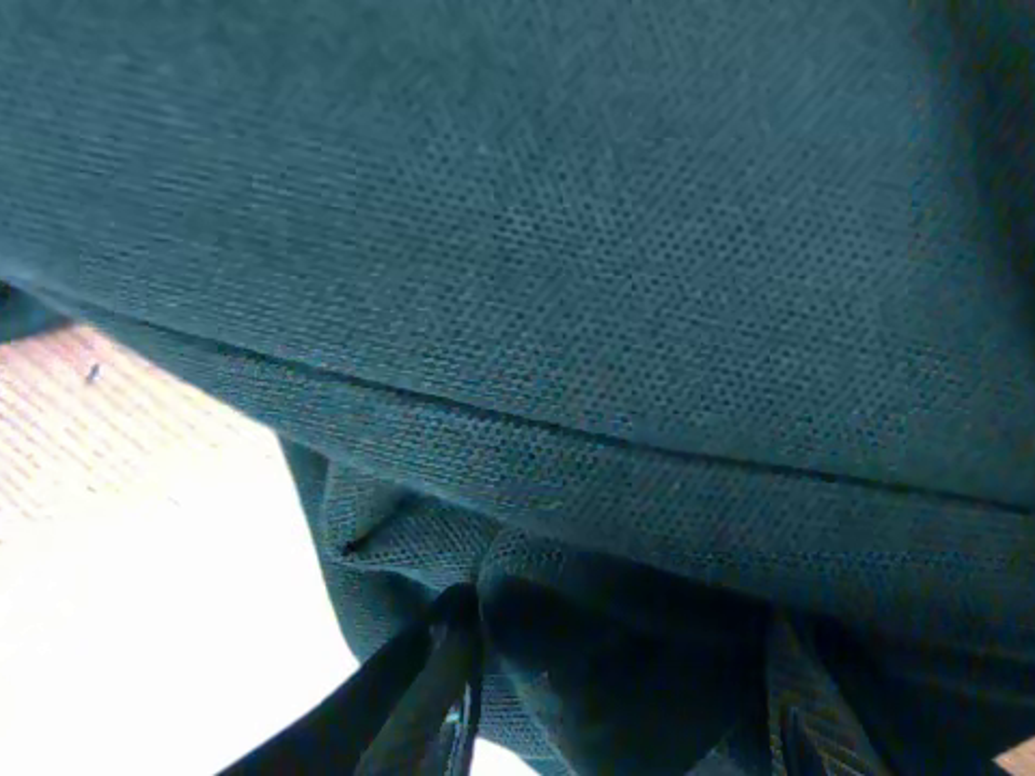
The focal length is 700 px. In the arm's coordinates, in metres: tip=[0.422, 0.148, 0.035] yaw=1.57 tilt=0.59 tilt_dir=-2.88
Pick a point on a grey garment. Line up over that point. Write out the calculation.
Grey garment: pixel (783, 300)
Going straight down, the gripper lands at: (634, 628)
Error right in the picture ≈ 0.021 m
Error up in the picture ≈ 0.043 m
Picture right, in the arm's axes = (cos(yaw), sin(yaw)) = (cos(1.57), sin(1.57)) = (0.001, 1.000)
Picture up, in the arm's axes = (-sin(yaw), cos(yaw)) = (-1.000, 0.001)
Move = error right · picture right + error up · picture up = 0.021 · (0.001, 1.000) + 0.043 · (-1.000, 0.001) = (-0.043, 0.021) m
Target = tip + move = (0.422, 0.148) + (-0.043, 0.021) = (0.379, 0.169) m
Length of the move = √((-0.043)² + 0.021²) = 0.048 m
Lined up already (within 0.02 m)? 0.048 ≥ 0.02, so no
